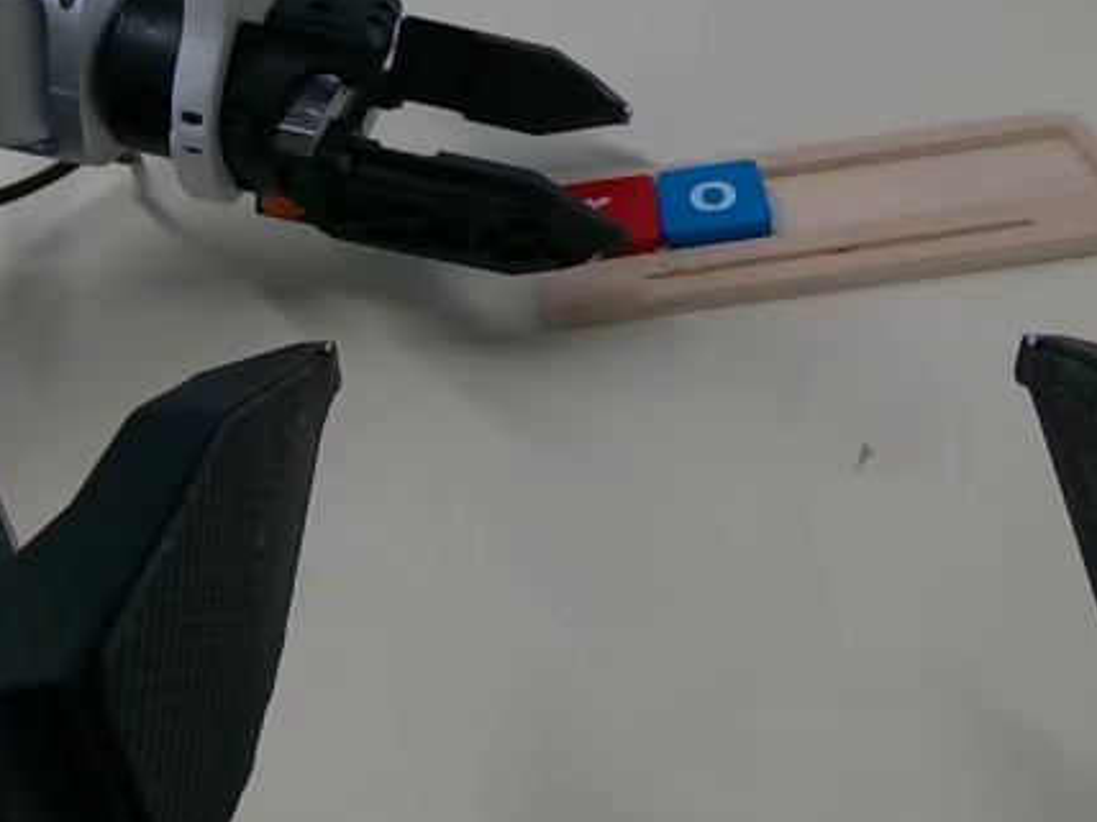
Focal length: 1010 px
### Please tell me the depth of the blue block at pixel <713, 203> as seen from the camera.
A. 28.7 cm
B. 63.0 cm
A. 28.7 cm

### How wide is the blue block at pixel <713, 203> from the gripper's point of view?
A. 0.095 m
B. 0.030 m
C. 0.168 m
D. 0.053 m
B. 0.030 m

